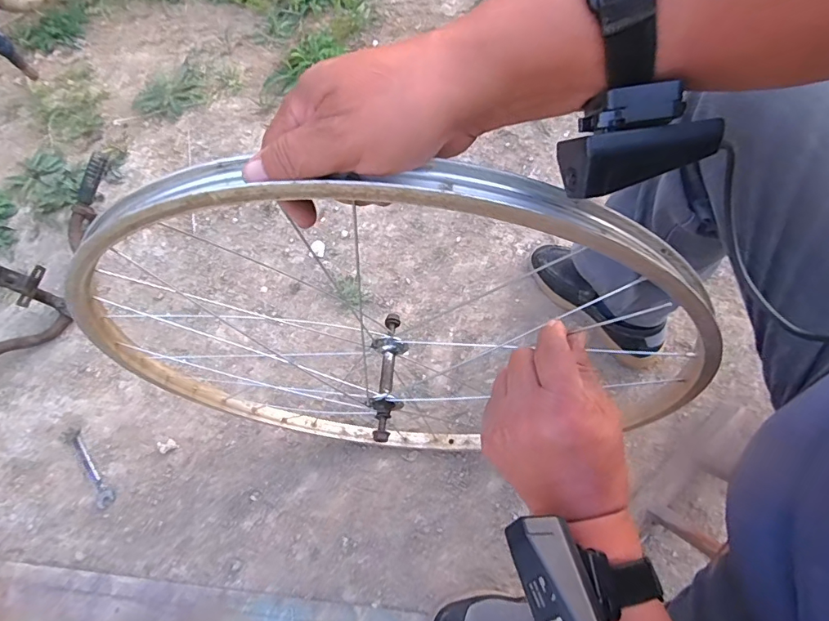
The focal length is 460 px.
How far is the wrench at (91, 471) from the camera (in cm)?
74.4
